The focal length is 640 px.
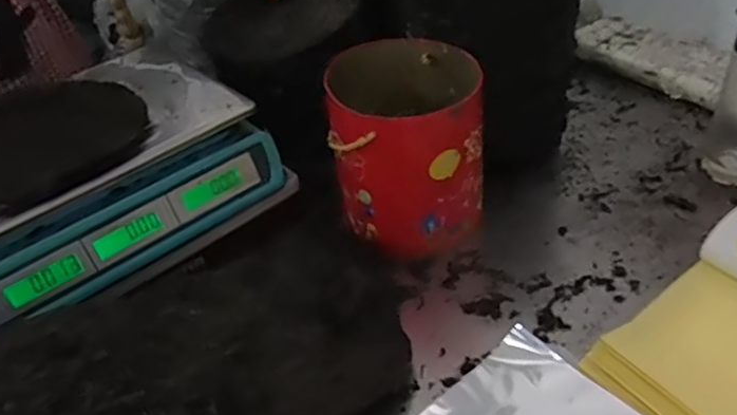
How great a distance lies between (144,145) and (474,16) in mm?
347

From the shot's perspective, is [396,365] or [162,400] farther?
[396,365]

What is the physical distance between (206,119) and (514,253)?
0.35 metres

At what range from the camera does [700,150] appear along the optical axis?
2.599ft

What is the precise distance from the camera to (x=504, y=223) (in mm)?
715

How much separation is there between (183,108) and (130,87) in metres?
0.08

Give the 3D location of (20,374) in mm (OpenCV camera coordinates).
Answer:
(-234, 112, 439)

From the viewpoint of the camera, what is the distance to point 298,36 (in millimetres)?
802

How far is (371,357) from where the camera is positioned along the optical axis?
559mm

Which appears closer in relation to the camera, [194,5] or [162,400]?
[162,400]

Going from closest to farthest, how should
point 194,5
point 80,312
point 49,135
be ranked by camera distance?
point 80,312
point 49,135
point 194,5

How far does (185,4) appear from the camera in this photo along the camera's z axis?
108.9 centimetres

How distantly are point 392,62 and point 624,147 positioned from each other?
33.1cm

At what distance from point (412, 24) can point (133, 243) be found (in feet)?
1.26

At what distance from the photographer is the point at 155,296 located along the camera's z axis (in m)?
0.52

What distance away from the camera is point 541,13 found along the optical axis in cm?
64.2

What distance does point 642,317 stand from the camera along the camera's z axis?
0.61 m

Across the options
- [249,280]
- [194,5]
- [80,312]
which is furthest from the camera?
[194,5]

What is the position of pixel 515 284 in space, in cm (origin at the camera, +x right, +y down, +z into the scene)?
(15.4, 8.0, 66.0)

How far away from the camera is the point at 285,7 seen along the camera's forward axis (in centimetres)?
84.8

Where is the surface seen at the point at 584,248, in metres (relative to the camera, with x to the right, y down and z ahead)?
(0.236, 0.045, 0.688)

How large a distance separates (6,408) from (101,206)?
8.59 inches

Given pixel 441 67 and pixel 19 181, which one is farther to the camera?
pixel 441 67
